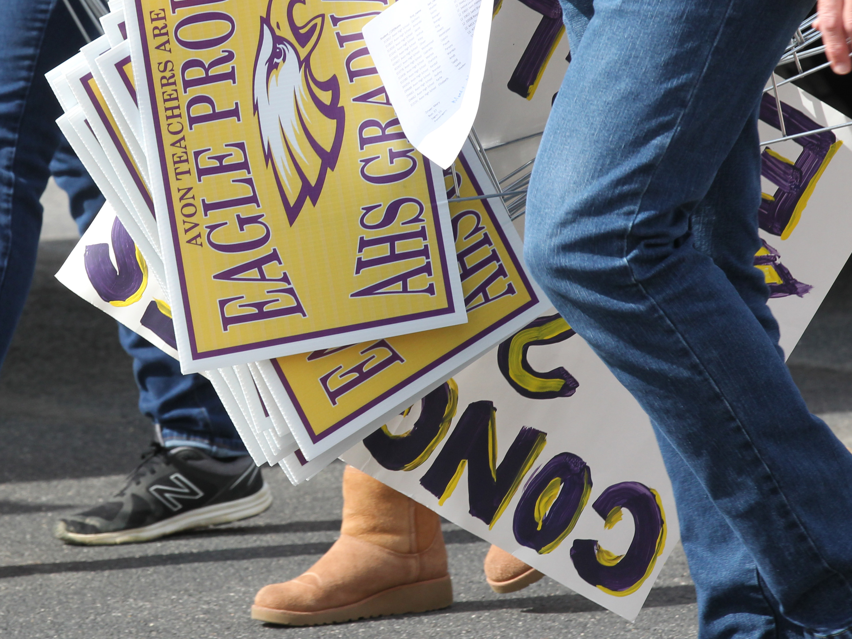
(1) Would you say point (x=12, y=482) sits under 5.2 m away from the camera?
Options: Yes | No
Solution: Yes
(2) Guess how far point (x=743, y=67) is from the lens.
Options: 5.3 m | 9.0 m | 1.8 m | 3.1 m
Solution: 1.8 m
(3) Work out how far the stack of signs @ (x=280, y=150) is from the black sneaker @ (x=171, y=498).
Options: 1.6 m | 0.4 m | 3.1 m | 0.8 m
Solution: 0.8 m
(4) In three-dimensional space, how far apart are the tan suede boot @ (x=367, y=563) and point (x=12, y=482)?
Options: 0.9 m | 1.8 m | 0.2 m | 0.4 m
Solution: 0.9 m
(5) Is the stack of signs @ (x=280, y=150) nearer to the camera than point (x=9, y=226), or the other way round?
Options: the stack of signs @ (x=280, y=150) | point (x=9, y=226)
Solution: the stack of signs @ (x=280, y=150)
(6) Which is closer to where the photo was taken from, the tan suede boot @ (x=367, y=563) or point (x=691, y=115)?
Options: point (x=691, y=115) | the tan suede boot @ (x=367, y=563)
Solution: point (x=691, y=115)
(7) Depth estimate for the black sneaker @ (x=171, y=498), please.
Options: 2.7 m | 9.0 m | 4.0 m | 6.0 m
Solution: 2.7 m
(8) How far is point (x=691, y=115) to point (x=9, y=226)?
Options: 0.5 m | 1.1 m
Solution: 1.1 m
